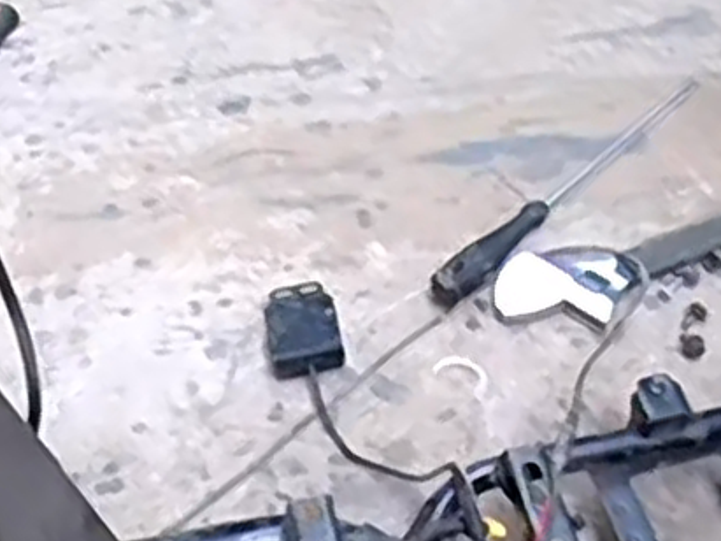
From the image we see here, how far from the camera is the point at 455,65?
37.37 inches

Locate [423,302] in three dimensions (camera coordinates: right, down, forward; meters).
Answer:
(0.044, 0.023, 0.794)

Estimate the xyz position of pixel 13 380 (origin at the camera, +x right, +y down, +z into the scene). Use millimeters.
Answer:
(-242, 76, 789)

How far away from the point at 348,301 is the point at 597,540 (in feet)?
0.78

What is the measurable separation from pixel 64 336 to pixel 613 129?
0.45 m

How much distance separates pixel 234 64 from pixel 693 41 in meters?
0.39

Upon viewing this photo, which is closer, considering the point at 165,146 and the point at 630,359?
the point at 630,359

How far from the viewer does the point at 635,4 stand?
3.187 feet

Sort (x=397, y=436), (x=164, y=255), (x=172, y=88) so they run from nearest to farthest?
1. (x=397, y=436)
2. (x=164, y=255)
3. (x=172, y=88)

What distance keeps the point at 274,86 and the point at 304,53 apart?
0.05 meters

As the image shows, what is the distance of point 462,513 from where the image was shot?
611 millimetres

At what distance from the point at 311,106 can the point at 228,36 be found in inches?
4.94

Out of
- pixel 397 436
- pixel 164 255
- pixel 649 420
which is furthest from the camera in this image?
pixel 164 255

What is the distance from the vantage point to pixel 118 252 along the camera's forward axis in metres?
0.86

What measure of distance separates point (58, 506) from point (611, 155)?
1.986 ft

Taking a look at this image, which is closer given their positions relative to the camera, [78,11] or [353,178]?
[353,178]

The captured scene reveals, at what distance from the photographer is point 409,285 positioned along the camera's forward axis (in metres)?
0.81

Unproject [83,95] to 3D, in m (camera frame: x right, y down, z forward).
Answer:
(-0.239, -0.150, 0.969)

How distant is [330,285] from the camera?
0.81 m

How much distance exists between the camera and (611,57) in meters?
0.94

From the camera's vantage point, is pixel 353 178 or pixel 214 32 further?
pixel 214 32

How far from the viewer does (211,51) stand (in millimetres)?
994

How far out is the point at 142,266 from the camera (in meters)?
0.84
